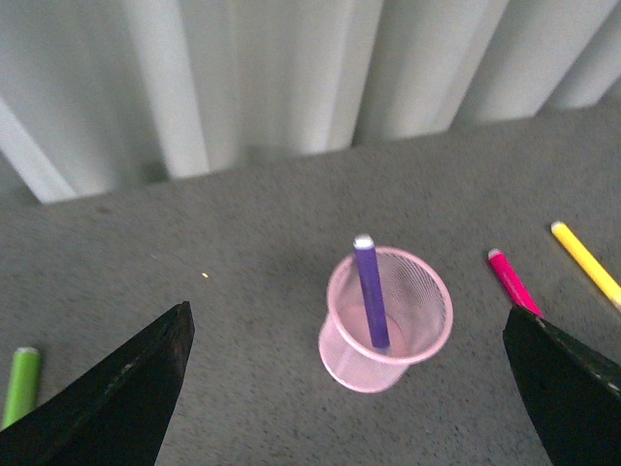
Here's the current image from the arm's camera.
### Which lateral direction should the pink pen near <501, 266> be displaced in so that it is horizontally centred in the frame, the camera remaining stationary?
left

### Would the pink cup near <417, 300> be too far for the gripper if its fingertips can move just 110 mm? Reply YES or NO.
YES

